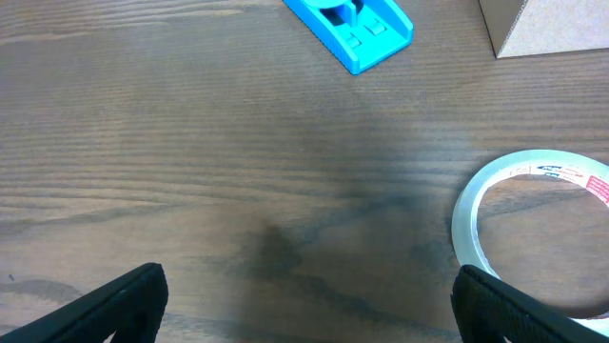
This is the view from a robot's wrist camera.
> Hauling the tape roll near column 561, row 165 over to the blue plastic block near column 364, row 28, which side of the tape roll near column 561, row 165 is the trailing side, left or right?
right
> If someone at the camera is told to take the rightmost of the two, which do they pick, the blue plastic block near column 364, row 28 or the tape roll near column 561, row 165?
the tape roll
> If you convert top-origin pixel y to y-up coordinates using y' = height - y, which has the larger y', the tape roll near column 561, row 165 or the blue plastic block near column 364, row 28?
the blue plastic block
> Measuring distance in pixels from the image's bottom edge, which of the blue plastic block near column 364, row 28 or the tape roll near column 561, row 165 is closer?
the tape roll
